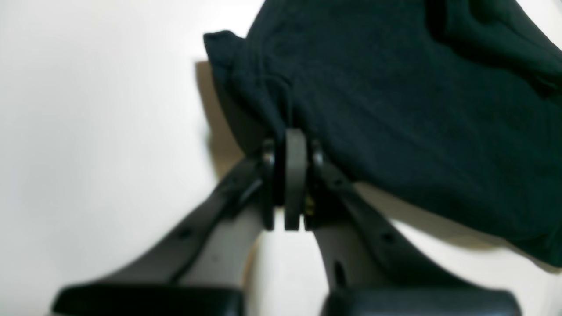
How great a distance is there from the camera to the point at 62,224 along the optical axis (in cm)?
11.7

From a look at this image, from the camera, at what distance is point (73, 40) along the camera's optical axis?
12.8cm

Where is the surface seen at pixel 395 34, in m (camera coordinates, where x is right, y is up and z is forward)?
(0.088, 0.101, 0.190)

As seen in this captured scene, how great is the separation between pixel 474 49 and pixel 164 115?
26.3 cm

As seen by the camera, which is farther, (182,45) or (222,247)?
(182,45)

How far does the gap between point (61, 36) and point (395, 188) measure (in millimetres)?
214

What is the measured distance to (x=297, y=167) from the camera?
0.100 meters

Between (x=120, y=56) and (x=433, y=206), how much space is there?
22.1cm

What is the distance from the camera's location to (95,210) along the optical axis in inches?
4.79

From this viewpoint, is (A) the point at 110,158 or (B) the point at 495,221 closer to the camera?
(A) the point at 110,158

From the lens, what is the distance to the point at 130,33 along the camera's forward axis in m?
0.137

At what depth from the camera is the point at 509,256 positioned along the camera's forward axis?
209 mm

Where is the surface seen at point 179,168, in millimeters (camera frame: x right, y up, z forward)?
(-61, -5, 136)

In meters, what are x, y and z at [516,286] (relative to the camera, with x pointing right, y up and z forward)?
(0.204, -0.112, 0.206)

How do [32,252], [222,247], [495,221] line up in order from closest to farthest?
[222,247], [32,252], [495,221]

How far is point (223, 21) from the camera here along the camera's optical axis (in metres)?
0.156

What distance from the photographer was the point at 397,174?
16.0 centimetres

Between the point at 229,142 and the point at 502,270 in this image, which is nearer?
the point at 229,142

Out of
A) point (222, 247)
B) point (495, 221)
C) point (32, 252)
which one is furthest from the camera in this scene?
point (495, 221)

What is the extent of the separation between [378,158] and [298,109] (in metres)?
0.065

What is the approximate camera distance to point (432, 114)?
7.47 inches

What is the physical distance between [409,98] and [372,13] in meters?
0.074

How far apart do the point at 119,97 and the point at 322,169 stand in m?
0.119
